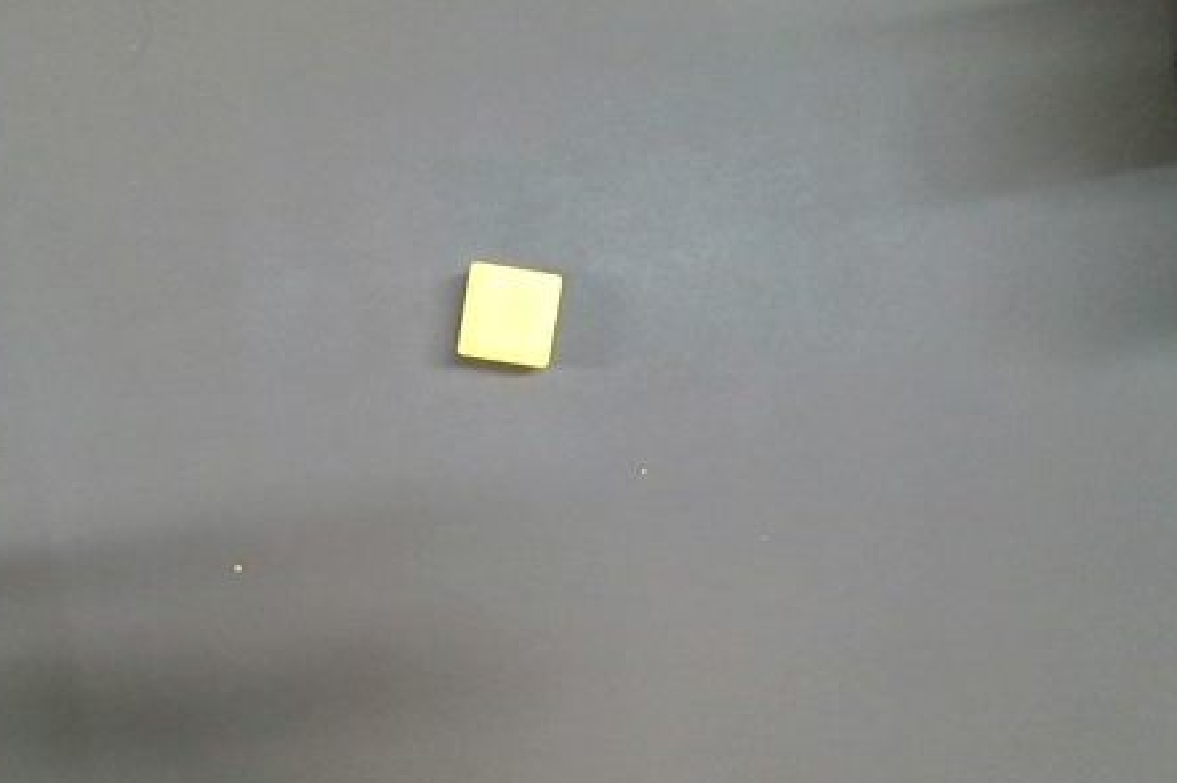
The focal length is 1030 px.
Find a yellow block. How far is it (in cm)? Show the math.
Pixel: (509, 320)
Edges: (502, 360), (517, 268)
Span in the image = √((517 − 502)² + (360 − 268)²) = 93 px
Actual span ≈ 4.8 cm
Depth = focal length × actual span / span in the image = 1030 × 4.8 / 93 = 53.2 cm
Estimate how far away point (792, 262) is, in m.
0.58
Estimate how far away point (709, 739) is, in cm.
62.6
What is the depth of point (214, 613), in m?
0.62
